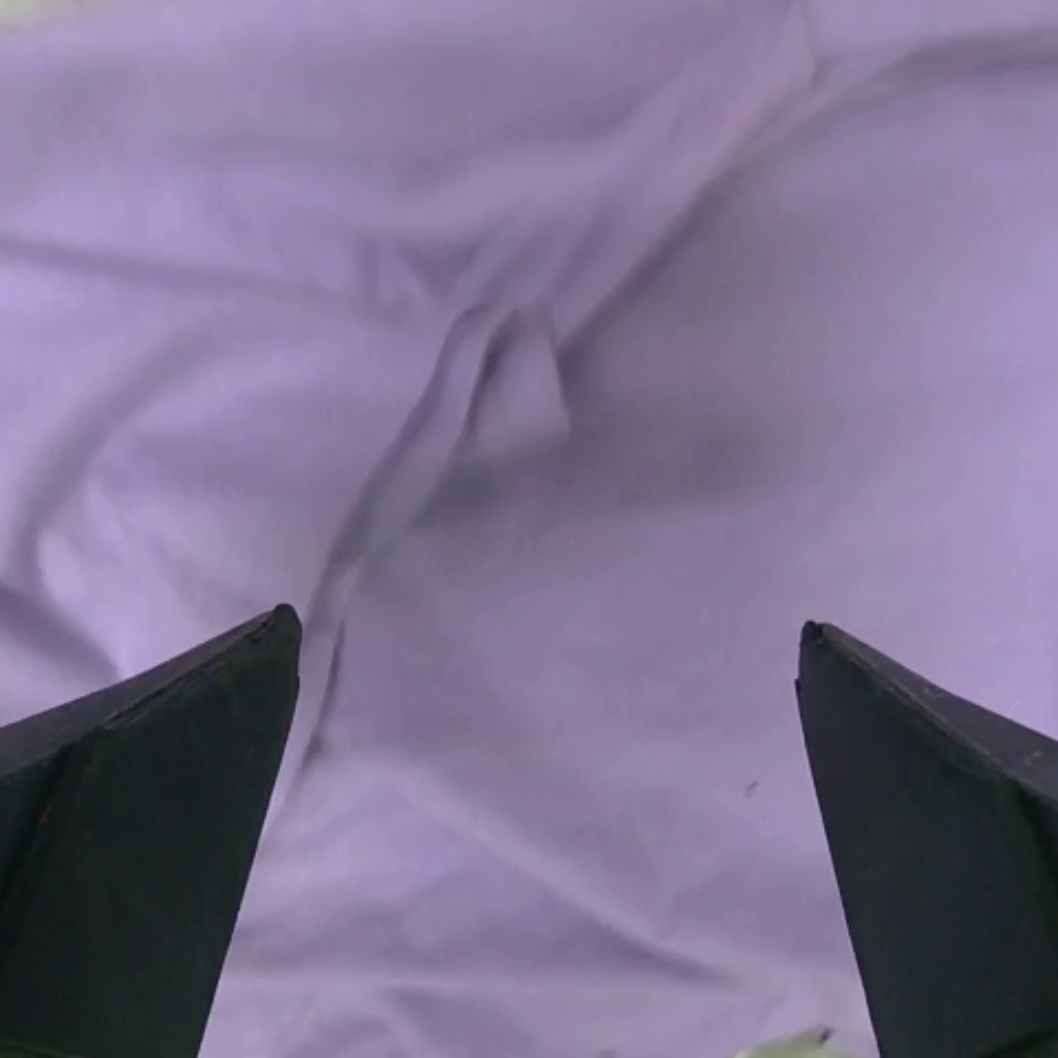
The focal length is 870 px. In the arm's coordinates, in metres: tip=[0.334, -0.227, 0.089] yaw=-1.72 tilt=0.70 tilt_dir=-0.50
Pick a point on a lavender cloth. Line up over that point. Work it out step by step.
Lavender cloth: at (576, 347)
Going straight down, the gripper lands at: (476, 534)
Error right in the picture ~ 0.025 m
Error up in the picture ~ 0.047 m
Picture right, in the arm's axes = (cos(yaw), sin(yaw)) = (cos(-1.72), sin(-1.72)) = (-0.149, -0.989)
Picture up, in the arm's axes = (-sin(yaw), cos(yaw)) = (0.989, -0.149)
Move = error right * picture right + error up * picture up = 0.025 * (-0.149, -0.989) + 0.047 * (0.989, -0.149) = (0.043, -0.032) m
New position = tip + move = (0.334, -0.227) + (0.043, -0.032) = (0.377, -0.259) m
Length of the move = sqrt(0.043**2 + (-0.032)**2) = 0.054 m
Already lined up (within 0.02 m)? 0.054 >= 0.02, so no
